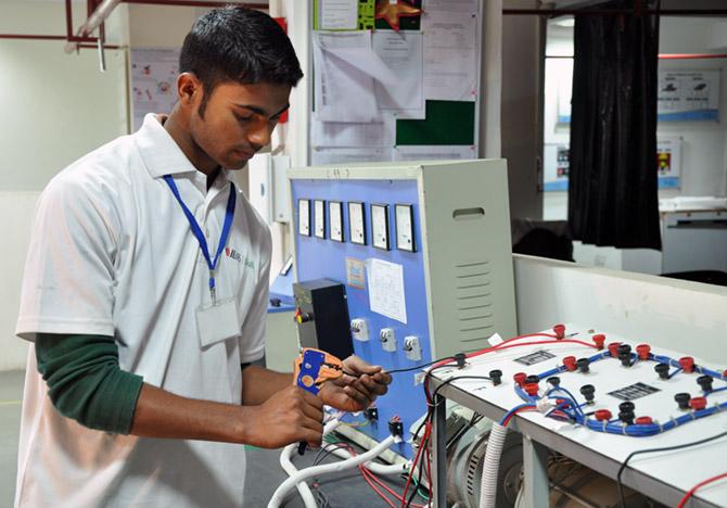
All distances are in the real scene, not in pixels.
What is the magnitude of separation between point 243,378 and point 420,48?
1945 millimetres

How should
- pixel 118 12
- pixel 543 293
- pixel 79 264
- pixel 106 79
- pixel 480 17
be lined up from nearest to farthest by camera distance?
pixel 79 264
pixel 543 293
pixel 480 17
pixel 118 12
pixel 106 79

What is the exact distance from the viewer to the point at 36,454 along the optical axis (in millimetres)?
1096

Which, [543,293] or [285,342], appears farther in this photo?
[285,342]

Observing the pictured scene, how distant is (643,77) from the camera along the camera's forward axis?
4.09 metres

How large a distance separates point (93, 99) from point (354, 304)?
557 cm

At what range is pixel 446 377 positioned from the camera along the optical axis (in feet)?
4.95

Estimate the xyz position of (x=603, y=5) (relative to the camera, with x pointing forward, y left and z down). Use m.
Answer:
(4.35, -1.44, -1.48)

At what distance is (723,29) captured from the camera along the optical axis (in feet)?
17.8

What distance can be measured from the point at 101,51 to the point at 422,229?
3254 millimetres

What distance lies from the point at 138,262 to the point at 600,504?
939 mm

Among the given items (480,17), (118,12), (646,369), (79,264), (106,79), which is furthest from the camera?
(106,79)

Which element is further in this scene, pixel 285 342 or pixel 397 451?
pixel 285 342

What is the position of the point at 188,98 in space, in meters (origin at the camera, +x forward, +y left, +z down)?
(1.11, 0.27, -0.24)

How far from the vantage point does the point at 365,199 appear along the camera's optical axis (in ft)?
7.82

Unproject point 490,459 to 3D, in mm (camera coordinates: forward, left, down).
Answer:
(1370, -240, 388)

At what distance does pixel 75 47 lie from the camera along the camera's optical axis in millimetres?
6184

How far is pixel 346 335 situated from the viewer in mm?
2562

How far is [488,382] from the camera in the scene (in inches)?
57.0

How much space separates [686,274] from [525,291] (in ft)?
3.94

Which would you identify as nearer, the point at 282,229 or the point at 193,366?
the point at 193,366

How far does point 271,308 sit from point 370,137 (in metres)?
0.80

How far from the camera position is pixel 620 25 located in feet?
13.4
